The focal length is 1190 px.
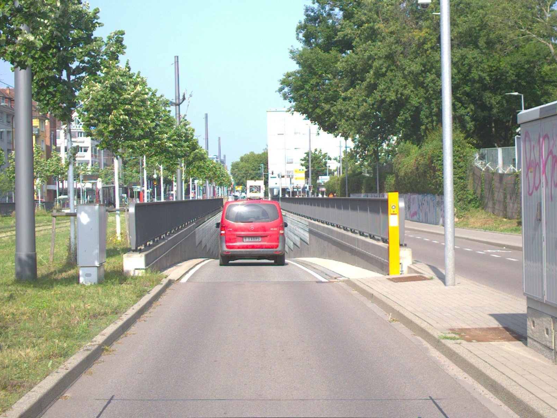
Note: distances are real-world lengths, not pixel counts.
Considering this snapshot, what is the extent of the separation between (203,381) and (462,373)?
2.34 meters

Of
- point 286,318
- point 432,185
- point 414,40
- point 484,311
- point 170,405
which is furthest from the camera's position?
point 414,40

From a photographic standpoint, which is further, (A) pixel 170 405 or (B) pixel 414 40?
(B) pixel 414 40

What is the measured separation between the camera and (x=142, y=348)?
40.8ft

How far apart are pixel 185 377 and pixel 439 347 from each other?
3.09 meters

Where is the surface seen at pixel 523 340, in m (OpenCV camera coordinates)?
(2.49, 1.33, 12.13)

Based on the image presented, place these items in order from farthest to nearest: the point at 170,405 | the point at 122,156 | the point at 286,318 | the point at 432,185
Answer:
the point at 432,185 > the point at 122,156 > the point at 286,318 > the point at 170,405

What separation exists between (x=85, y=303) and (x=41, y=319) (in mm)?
2821

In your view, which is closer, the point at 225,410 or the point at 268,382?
the point at 225,410

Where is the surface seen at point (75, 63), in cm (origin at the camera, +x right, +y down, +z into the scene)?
(-422, -301, 2480)

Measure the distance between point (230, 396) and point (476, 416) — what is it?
1.93 metres

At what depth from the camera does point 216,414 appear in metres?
8.61

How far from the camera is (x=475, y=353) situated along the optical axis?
11.1m

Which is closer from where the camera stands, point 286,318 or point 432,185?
point 286,318

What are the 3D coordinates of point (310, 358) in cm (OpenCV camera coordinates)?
(32, 146, 1178)

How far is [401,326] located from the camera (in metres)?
14.8

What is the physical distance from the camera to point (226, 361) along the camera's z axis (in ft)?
37.7

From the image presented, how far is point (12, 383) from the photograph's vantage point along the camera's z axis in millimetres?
8892

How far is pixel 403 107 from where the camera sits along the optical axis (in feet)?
258

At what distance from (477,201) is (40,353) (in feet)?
157

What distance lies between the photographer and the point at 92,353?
1105cm

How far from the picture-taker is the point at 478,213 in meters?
57.6

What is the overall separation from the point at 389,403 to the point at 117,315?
6445mm
